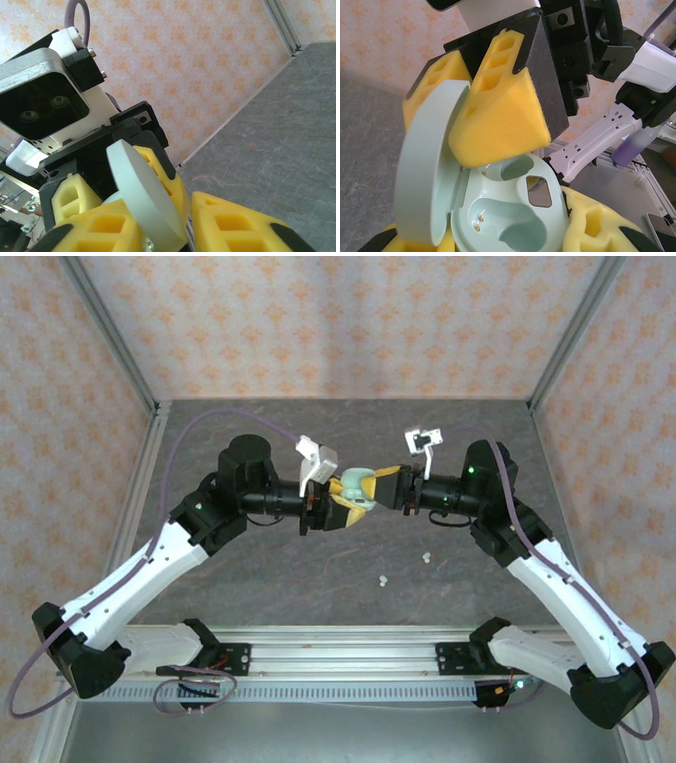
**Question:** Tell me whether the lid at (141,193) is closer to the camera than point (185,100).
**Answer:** yes

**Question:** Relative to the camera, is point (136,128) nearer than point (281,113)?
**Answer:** yes

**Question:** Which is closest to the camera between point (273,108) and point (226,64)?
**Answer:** point (273,108)

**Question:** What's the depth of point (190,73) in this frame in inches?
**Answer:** 29.6

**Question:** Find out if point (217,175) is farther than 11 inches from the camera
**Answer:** yes

